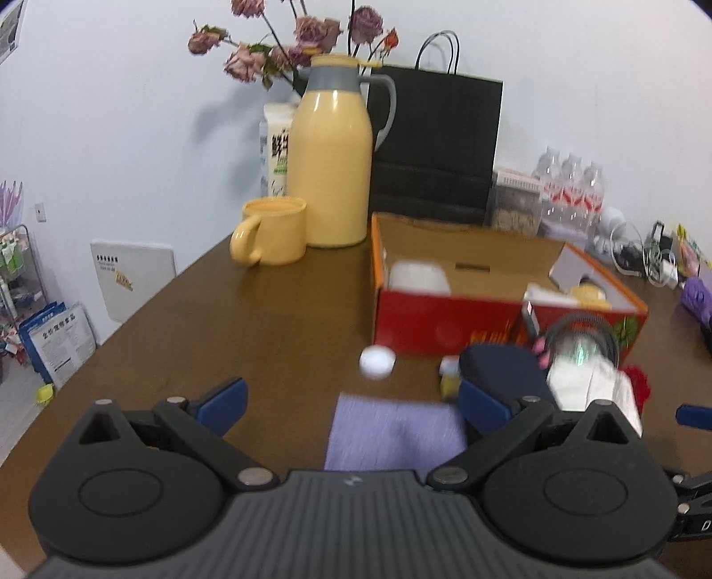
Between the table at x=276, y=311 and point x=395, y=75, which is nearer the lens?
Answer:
the table at x=276, y=311
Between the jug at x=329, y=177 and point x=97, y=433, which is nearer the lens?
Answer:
point x=97, y=433
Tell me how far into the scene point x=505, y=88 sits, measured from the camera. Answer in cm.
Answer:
approximately 56.8 cm
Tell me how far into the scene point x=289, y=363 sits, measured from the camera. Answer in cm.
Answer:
approximately 29.1 cm
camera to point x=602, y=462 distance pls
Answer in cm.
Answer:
approximately 5.1 cm
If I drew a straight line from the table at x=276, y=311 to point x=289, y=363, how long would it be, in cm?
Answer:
approximately 8.7 cm
